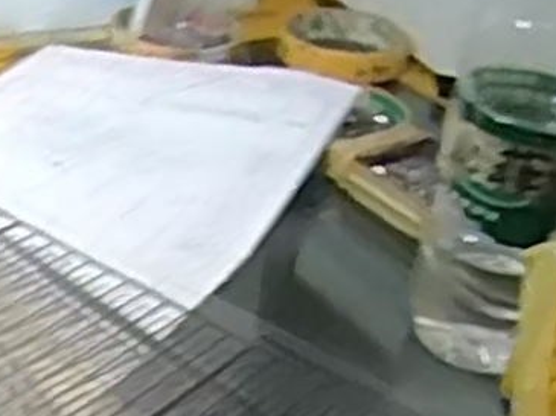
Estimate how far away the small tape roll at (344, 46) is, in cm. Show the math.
Edge pixels: (282, 30), (409, 59)
Real span: about 8.9 cm
Apparent span = sqrt((409 - 282)^2 + (59 - 30)^2) = 130 px
Focal length: about 1170 px
Distance = focal length * real span / apparent span = 1170 * 8.9 / 130 = 80.1 cm
